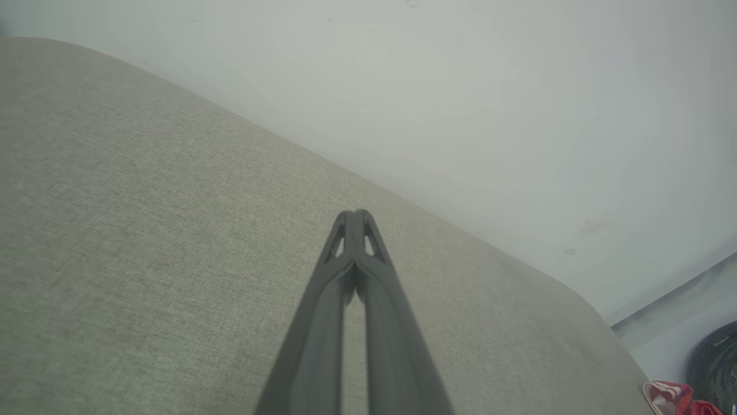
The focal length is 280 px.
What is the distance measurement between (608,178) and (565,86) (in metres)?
0.293

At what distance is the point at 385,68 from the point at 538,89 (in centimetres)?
31.2

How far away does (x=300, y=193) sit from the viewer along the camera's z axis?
0.317 metres

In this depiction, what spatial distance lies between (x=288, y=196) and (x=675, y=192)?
0.992 meters

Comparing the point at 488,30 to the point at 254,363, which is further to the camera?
the point at 488,30

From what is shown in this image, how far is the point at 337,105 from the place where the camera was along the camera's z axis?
0.566 meters

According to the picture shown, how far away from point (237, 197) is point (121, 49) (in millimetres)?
499

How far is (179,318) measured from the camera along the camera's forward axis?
16.4cm

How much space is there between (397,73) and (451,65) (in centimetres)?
10.4

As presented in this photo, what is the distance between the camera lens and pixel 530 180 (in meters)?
0.675

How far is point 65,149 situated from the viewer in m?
0.207

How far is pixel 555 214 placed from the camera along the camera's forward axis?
0.736 metres

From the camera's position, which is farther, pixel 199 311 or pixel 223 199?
pixel 223 199

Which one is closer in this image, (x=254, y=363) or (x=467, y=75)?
(x=254, y=363)

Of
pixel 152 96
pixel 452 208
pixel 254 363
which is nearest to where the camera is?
pixel 254 363

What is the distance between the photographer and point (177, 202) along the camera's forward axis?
0.222 m

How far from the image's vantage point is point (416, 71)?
0.534m

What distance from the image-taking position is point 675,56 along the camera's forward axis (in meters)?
0.529

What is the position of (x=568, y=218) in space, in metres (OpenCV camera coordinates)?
(0.537, 0.061, 0.746)

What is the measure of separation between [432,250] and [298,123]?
1.264 feet

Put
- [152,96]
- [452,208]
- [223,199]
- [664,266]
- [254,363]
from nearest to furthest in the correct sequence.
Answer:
1. [254,363]
2. [223,199]
3. [152,96]
4. [452,208]
5. [664,266]

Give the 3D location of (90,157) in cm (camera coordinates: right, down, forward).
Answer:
(-21.9, -3.0, 21.4)

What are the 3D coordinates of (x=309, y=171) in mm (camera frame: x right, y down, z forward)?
(-76, -32, 367)
